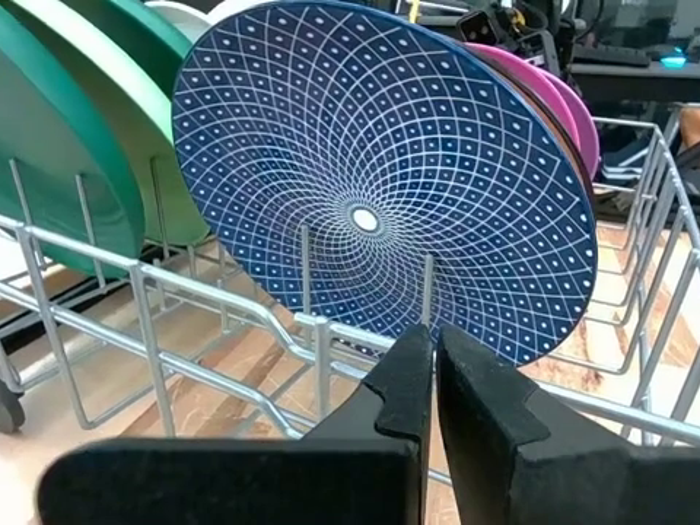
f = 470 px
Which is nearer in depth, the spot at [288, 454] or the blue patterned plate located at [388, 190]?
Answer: spot at [288, 454]
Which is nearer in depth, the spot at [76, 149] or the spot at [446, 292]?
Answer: spot at [446, 292]
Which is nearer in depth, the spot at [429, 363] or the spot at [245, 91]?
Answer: spot at [429, 363]
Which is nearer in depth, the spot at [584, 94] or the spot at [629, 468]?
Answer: spot at [629, 468]
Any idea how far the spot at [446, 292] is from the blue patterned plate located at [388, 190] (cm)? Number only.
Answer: 6.0
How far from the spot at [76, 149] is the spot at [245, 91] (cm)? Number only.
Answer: 20.1
